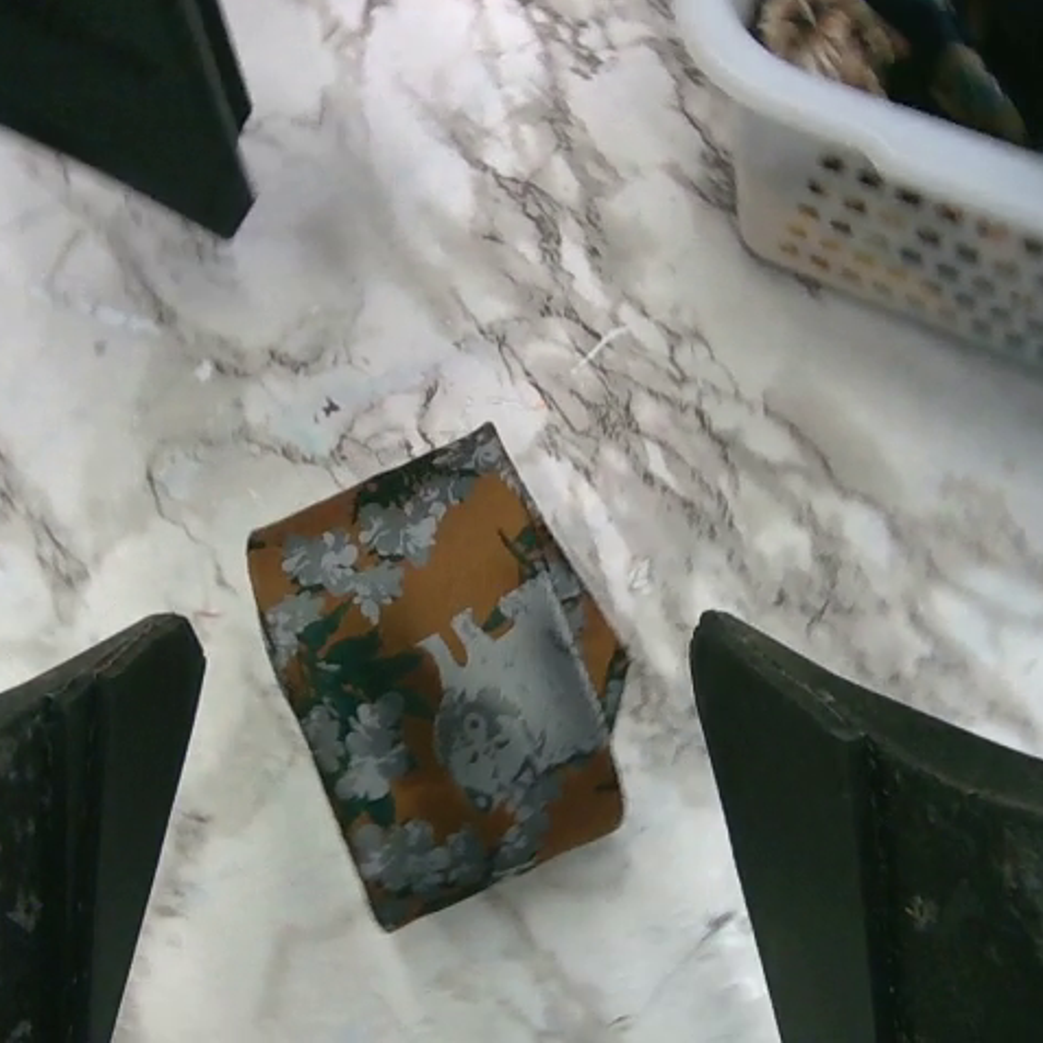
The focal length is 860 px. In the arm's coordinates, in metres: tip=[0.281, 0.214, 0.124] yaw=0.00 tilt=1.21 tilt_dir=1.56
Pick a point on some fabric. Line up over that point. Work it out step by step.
Fabric: at (449, 661)
Going straight down, the gripper lands at: (448, 682)
Offset right in the image ≈ 0.001 m
Offset up in the image ≈ 0.005 m
Image right, in the arm's axes = (cos(yaw), sin(yaw)) = (cos(0.00), sin(0.00)) = (1.000, 0.000)
Image up, in the arm's axes = (-sin(yaw), cos(yaw)) = (0.000, 1.000)
Move = offset right × image right + offset up × image up = 0.001 × (1.000, 0.000) + 0.005 × (0.000, 1.000) = (0.001, 0.005) m
Target = tip + move = (0.281, 0.214) + (0.001, 0.005) = (0.282, 0.219) m
Distance to move = √(0.001² + 0.005²) = 0.005 m
Lined up before moving (within 0.02 m)? 0.005 < 0.02, so yes
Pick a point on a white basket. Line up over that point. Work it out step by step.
White basket: at (1030, 256)
Going straight down, the gripper lands at: (448, 682)
Offset right in the image ≈ 0.147 m
Offset up in the image ≈ 0.100 m
Image right, in the arm's axes = (cos(yaw), sin(yaw)) = (cos(0.00), sin(0.00)) = (1.000, 0.000)
Image up, in the arm's axes = (-sin(yaw), cos(yaw)) = (0.000, 1.000)
Move = offset right × image right + offset up × image up = 0.147 × (1.000, 0.000) + 0.100 × (0.000, 1.000) = (0.147, 0.100) m
Target = tip + move = (0.281, 0.214) + (0.147, 0.100) = (0.428, 0.314) m
Distance to move = √(0.147² + 0.100²) = 0.178 m
Lined up before moving (within 0.02 m)? 0.178 ≥ 0.02, so no
